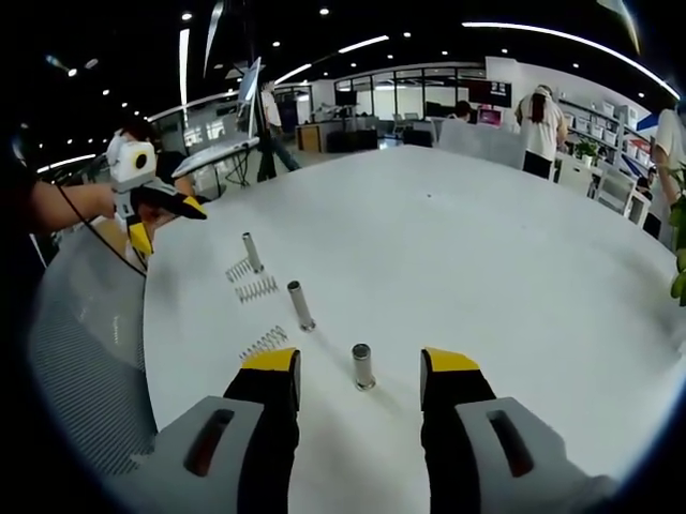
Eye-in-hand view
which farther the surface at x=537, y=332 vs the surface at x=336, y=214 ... The surface at x=336, y=214
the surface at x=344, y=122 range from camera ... 452 cm
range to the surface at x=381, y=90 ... 467 cm
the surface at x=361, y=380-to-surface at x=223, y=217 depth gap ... 32 cm
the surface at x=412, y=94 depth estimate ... 440 cm
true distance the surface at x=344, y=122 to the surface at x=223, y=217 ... 494 cm
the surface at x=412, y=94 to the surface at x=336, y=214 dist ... 565 cm
